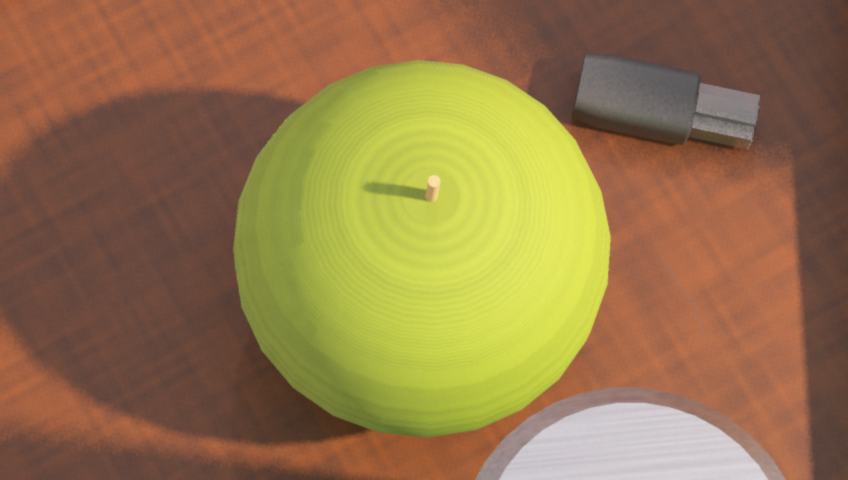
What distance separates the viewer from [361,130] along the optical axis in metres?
0.58

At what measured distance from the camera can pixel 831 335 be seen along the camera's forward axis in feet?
2.12

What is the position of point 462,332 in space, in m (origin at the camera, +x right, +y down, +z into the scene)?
(0.008, 0.019, 0.571)

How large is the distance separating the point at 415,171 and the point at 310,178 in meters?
0.02

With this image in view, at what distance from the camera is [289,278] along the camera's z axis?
57.7 centimetres

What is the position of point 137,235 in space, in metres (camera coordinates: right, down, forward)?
(-0.067, -0.001, 0.644)

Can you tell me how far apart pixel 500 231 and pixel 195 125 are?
111mm

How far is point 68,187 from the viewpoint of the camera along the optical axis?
2.122 feet

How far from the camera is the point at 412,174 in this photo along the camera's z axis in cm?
57.2

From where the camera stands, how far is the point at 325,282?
0.57 metres

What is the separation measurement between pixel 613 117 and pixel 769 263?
0.167 ft

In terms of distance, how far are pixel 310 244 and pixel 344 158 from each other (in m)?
0.02

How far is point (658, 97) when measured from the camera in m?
0.65

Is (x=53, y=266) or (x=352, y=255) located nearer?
(x=352, y=255)

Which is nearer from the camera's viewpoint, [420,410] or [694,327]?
[420,410]

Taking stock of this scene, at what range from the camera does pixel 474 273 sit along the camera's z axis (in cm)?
56.9

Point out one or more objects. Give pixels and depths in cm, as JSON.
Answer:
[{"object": "plug", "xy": [661, 102], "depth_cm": 64.8}]

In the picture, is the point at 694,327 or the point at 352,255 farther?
the point at 694,327
